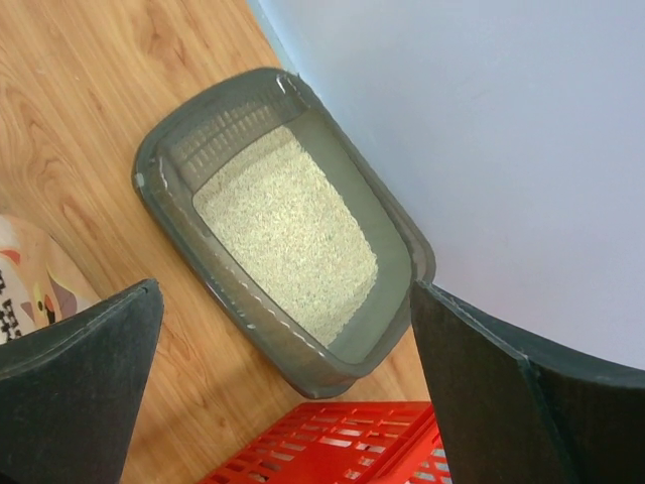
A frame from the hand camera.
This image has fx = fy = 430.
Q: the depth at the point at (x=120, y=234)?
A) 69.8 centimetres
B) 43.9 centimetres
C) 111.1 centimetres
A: B
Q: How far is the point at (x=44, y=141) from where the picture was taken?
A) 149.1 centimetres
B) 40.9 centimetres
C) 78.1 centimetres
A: B
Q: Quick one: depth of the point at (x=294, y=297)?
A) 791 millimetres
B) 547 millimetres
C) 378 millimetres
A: B
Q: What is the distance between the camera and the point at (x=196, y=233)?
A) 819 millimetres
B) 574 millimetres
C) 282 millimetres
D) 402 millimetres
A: D
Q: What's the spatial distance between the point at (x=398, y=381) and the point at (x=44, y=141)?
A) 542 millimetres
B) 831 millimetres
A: A
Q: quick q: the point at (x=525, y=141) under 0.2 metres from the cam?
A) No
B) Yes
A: A
